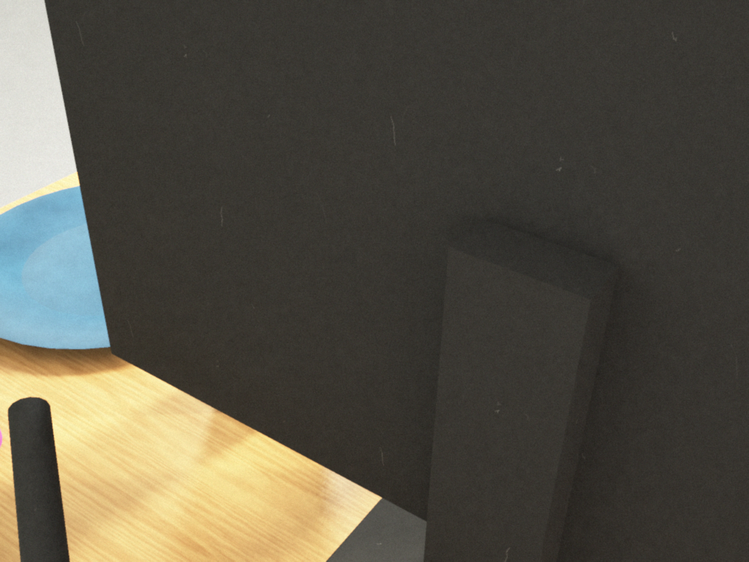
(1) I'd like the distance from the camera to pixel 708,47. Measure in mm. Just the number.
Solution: 267
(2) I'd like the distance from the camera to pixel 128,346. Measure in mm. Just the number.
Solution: 543
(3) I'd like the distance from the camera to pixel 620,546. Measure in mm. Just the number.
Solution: 387
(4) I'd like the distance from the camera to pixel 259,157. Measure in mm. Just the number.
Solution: 400
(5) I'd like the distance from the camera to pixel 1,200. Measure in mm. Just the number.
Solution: 2320
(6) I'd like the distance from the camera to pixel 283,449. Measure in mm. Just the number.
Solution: 627
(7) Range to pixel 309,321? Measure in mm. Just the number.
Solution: 434
